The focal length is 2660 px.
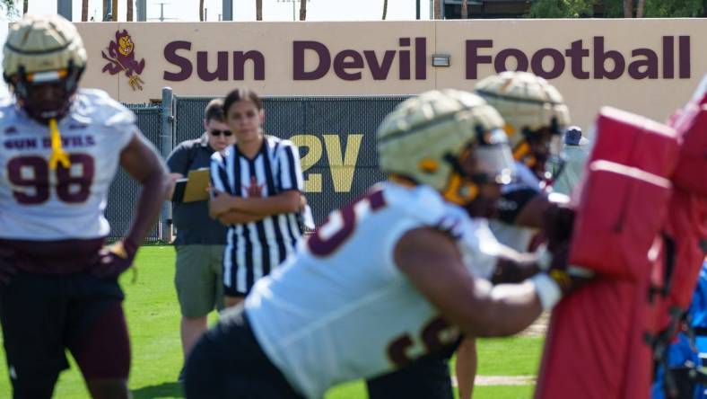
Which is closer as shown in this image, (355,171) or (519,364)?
(519,364)

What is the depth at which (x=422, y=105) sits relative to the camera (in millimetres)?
7047

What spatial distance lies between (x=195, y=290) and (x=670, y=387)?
8.82 metres

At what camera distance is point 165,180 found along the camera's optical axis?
10719 mm

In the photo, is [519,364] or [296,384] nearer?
[296,384]

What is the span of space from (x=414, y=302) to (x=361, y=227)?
9.7 inches

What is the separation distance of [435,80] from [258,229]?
46750mm

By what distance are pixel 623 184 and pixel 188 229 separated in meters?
10.3

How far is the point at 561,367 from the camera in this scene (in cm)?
732

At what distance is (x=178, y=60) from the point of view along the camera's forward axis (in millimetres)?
61344

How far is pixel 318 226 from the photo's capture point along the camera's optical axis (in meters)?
45.4

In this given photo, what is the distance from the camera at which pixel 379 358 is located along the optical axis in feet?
23.4

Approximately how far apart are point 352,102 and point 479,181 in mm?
37487

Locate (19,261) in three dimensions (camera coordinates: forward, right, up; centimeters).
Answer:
(998, -125, -23)

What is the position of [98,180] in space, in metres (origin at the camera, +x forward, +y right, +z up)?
(10.05, -0.96, 0.07)

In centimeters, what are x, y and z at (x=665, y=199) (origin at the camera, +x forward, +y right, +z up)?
(702, 82, 0)

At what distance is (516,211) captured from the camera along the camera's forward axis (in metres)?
8.89

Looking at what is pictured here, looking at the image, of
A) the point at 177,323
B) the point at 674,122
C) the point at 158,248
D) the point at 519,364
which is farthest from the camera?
the point at 158,248

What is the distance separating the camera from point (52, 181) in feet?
32.4

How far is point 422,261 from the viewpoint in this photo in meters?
6.61

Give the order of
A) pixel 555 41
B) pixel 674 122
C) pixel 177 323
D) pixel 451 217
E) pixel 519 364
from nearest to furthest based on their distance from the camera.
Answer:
pixel 451 217 < pixel 674 122 < pixel 519 364 < pixel 177 323 < pixel 555 41

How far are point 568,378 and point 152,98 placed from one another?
54619 mm
